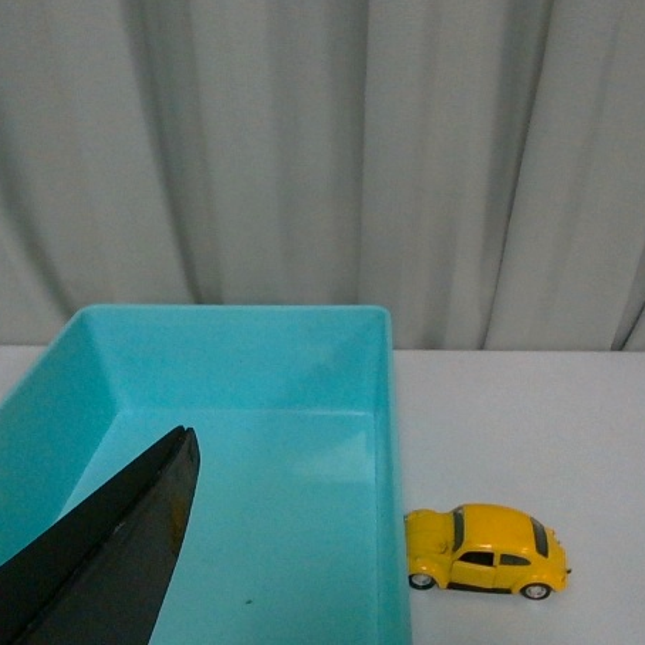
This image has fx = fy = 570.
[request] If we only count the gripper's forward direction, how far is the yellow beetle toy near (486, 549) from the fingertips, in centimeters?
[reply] 14.3 centimeters.
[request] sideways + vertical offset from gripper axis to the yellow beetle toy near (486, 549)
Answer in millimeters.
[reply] 63 millimeters to the right and 221 millimeters down.
